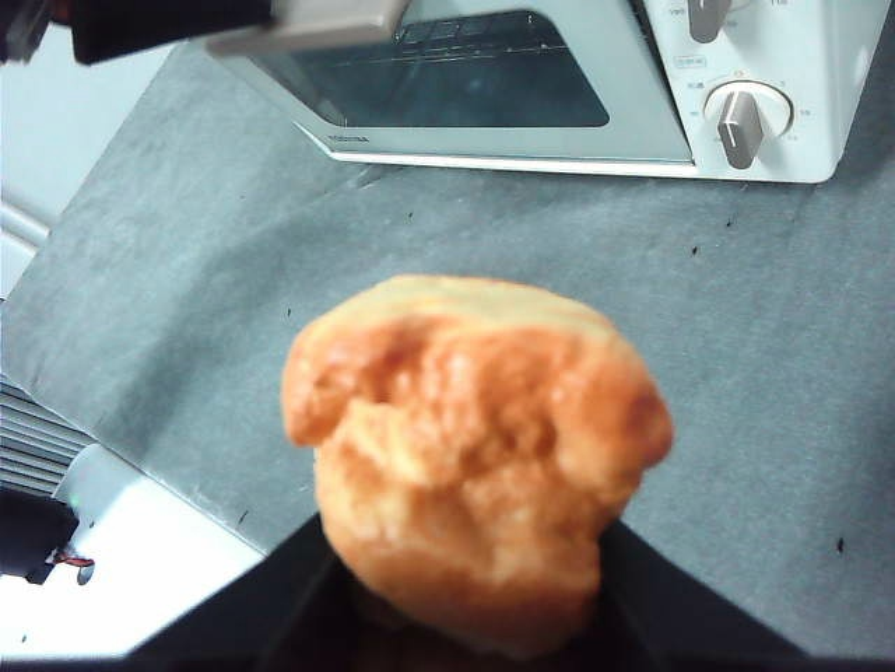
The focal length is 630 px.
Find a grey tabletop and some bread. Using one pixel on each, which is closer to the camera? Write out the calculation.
Grey tabletop: pixel (783, 380), depth ≈ 30.0 cm
Bread: pixel (474, 454), depth ≈ 7.3 cm
Compare the depths: 7.3 < 30.0
Answer: bread
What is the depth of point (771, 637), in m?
0.069
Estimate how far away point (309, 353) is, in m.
0.079
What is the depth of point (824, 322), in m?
0.303
